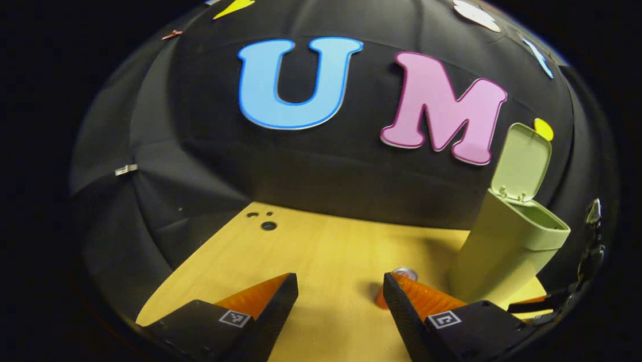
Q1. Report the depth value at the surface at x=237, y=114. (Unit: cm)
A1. 48

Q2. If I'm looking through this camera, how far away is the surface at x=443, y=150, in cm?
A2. 42

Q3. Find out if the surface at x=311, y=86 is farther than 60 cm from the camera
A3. no

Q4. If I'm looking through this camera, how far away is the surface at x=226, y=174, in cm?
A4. 61

